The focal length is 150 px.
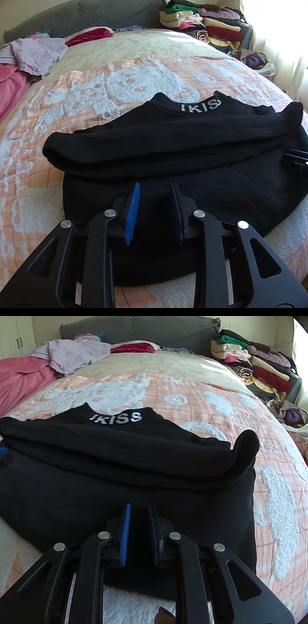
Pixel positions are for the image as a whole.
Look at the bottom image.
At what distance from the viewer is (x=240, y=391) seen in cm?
45.5

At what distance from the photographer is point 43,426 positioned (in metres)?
0.16

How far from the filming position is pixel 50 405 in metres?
0.31

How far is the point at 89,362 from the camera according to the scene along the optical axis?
0.70m

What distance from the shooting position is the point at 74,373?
560mm

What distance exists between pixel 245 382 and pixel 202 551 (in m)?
1.53

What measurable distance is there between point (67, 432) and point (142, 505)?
0.435 ft

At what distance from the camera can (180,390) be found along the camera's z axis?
37.3 centimetres

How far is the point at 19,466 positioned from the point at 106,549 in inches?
6.92

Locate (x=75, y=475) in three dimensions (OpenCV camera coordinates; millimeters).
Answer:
(-85, 6, 142)

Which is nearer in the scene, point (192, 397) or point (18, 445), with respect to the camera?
point (18, 445)

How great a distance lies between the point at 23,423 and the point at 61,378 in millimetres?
607

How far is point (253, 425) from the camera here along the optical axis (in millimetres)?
290

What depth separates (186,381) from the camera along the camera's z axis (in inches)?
17.66

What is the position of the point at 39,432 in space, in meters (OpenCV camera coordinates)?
(-0.166, -0.056, 0.159)

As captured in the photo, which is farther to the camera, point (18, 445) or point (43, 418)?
point (43, 418)

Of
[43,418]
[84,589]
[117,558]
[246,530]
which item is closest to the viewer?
[84,589]
